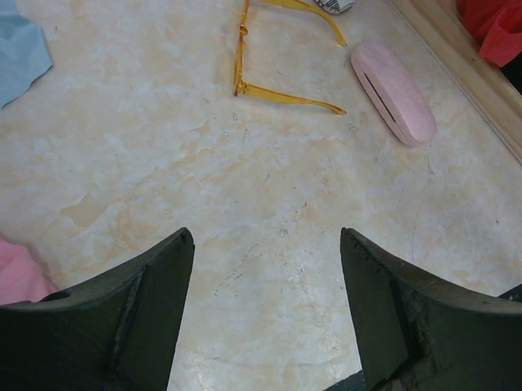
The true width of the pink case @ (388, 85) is 5.7 cm.
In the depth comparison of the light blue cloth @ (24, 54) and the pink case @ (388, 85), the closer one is the light blue cloth.
